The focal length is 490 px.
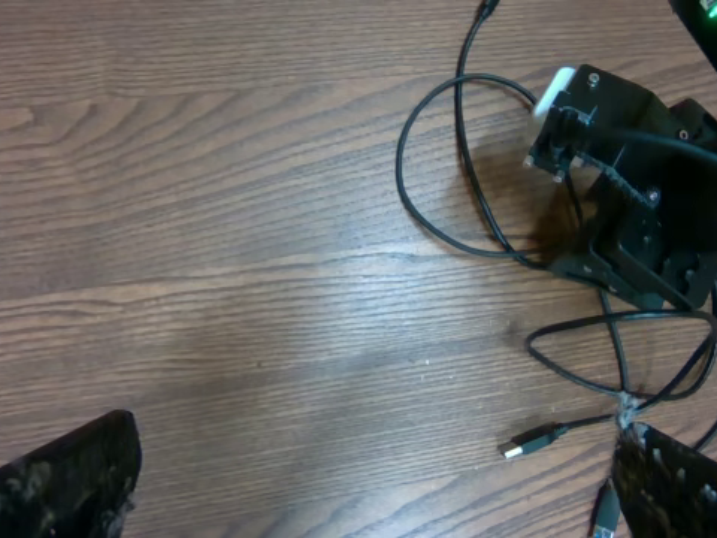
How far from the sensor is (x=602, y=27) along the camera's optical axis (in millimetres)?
370

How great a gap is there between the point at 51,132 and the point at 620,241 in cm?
35.3

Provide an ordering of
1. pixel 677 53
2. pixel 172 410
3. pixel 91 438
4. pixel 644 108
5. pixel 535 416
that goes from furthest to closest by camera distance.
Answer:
pixel 677 53, pixel 535 416, pixel 172 410, pixel 644 108, pixel 91 438

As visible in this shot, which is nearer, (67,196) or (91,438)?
(91,438)

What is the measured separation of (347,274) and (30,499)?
269 mm

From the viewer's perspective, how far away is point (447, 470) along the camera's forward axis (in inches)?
12.88

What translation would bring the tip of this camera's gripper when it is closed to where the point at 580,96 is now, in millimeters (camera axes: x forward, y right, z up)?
(148, 110, 123)

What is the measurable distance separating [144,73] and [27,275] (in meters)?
0.151

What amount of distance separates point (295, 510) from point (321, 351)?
10.3cm

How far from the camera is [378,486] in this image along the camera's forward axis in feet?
1.057

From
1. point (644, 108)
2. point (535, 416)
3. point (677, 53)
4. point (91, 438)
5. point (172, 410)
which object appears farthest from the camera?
point (677, 53)

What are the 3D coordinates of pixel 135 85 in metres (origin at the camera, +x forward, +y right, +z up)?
(0.333, -0.149, 0.123)

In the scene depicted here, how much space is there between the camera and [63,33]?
33.3 cm

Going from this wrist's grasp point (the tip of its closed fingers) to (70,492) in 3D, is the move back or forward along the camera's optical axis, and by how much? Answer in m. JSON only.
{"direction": "back", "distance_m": 0.018}

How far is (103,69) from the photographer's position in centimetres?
33.2

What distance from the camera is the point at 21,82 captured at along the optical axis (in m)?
0.327

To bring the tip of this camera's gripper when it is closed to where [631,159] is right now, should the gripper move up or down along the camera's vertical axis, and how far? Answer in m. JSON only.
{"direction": "up", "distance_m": 0.090}

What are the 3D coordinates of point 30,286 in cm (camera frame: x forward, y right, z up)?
(31.5, -20.6, -1.1)

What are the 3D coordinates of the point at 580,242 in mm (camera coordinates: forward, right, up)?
(270, 127, 15)

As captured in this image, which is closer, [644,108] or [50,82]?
[644,108]

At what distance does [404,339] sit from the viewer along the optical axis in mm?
333

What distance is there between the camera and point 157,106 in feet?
1.093

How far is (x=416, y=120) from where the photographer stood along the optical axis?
1.144 feet

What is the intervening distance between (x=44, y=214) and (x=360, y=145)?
0.691 ft

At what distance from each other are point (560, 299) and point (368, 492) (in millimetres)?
191

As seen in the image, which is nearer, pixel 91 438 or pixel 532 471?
pixel 91 438

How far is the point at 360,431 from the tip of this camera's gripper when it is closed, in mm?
241
